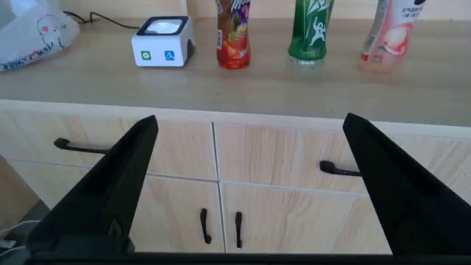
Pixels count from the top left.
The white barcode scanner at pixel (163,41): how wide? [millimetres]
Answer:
124 mm
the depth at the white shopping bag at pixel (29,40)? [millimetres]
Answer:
502 mm
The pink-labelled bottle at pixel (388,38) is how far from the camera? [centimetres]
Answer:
39.4 cm
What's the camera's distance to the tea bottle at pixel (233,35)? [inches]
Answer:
16.5 in
